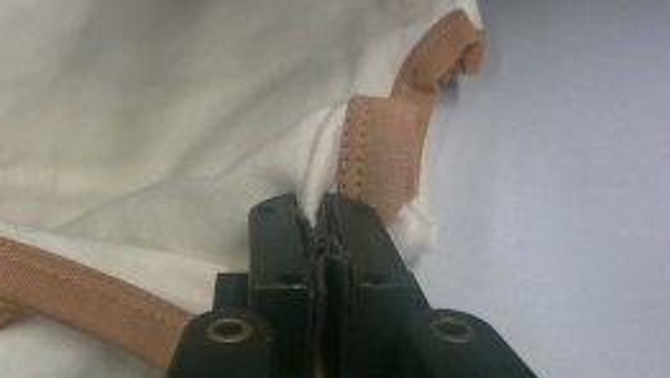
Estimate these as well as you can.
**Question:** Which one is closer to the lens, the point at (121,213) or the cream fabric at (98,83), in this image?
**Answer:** The point at (121,213)

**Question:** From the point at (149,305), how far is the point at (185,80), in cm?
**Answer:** ~10.4 cm

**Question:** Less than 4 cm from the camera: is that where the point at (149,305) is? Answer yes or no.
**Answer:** No

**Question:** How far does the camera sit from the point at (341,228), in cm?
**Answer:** ~9.5 cm

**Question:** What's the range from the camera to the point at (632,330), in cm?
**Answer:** ~14.2 cm

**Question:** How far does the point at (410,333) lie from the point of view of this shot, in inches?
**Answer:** ~2.9 in

